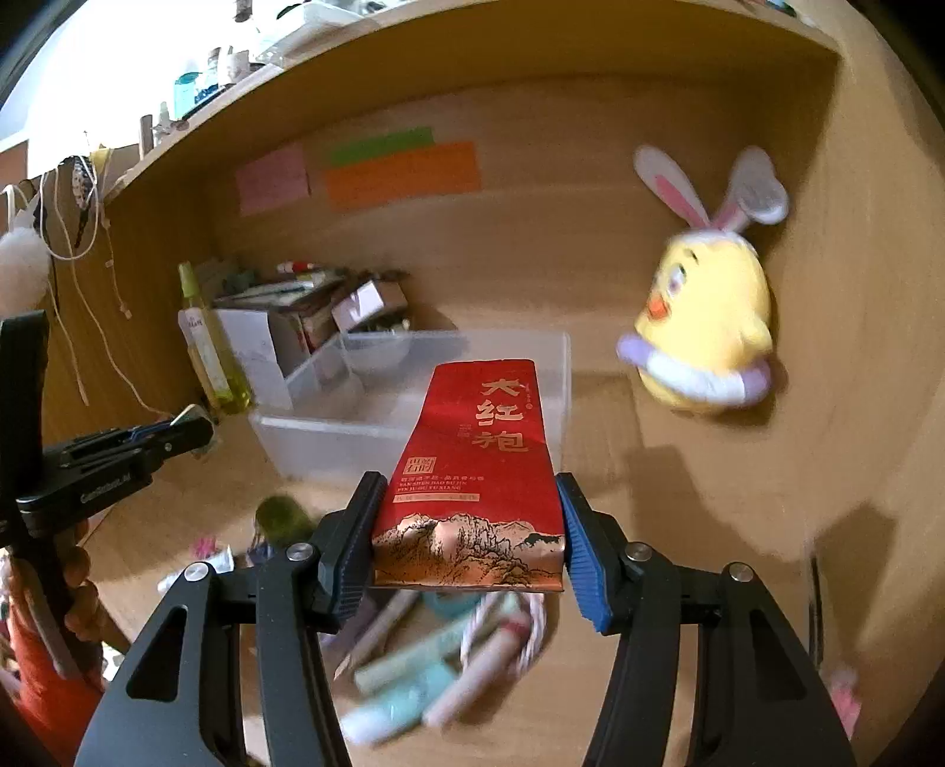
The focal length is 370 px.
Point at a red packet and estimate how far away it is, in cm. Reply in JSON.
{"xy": [471, 510], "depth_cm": 9.2}
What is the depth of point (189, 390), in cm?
47.3
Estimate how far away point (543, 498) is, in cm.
9.7
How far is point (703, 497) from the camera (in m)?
0.239
